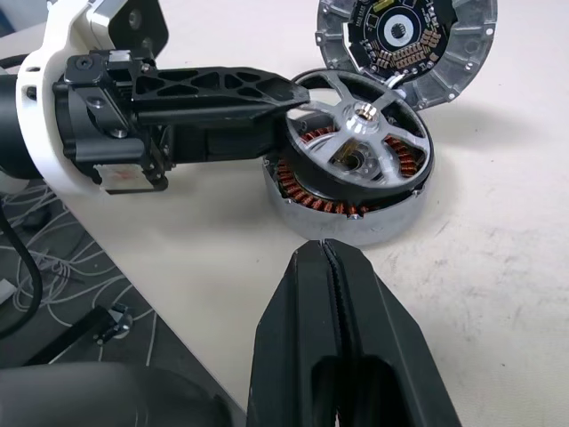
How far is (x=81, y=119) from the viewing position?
0.428 feet

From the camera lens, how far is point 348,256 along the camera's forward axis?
0.267 feet

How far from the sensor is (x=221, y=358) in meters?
0.156

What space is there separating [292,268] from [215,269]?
11.5 cm

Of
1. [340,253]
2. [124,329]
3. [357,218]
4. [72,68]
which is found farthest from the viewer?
[124,329]

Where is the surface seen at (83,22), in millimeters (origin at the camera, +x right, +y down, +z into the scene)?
(-85, -82, 148)

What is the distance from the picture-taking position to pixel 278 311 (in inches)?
2.76

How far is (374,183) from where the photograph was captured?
17.0 cm

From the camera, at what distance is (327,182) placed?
0.171 meters

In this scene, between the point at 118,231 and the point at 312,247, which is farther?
the point at 118,231

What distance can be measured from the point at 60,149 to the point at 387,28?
17.0 cm

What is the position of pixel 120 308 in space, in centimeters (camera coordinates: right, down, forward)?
(-43.9, 26.2, 95.4)

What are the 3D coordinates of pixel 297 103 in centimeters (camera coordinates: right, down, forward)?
(0.8, -4.8, 15.3)

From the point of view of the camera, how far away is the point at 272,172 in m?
0.191

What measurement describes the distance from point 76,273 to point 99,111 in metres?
1.115

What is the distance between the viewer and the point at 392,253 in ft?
0.593

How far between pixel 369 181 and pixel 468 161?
0.299ft

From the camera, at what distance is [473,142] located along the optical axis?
23.0cm

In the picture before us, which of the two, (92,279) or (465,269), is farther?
(92,279)

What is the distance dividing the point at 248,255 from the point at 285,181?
45mm

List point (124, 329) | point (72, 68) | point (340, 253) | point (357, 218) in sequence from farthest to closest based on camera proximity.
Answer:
point (124, 329), point (357, 218), point (72, 68), point (340, 253)

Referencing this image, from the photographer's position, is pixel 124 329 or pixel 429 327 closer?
pixel 429 327

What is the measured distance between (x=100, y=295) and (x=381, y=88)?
1039mm
